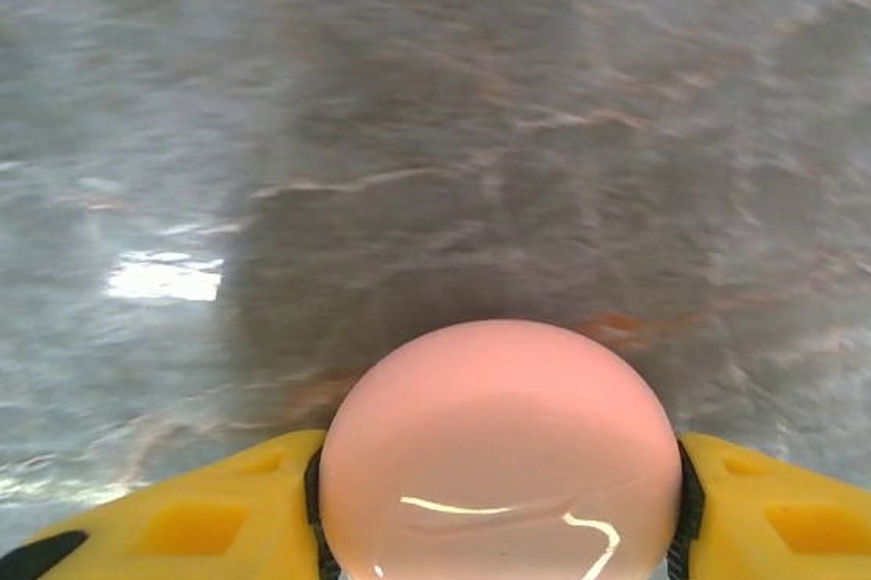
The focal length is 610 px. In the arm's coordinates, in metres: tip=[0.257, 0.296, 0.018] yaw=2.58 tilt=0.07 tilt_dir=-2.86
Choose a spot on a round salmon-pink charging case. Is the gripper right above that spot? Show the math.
Round salmon-pink charging case: at (501, 468)
Spot straight below the gripper: (509, 465)
Gap right in the picture ≈ -0.002 m
Gap up in the picture ≈ 0.014 m
Picture right, in the arm's axes = (cos(yaw), sin(yaw)) = (cos(2.58), sin(2.58)) = (-0.846, 0.533)
Picture up, in the arm's axes = (-sin(yaw), cos(yaw)) = (-0.533, -0.846)
Move = gap right · picture right + gap up · picture up = -0.002 · (-0.846, 0.533) + 0.014 · (-0.533, -0.846) = (-0.006, -0.013) m
New position = tip + move = (0.257, 0.296) + (-0.006, -0.013) = (0.251, 0.283) m
Distance to move = √((-0.006)² + (-0.013)²) = 0.014 m
Lined up (within 0.02 m)? 0.014 < 0.02, so yes
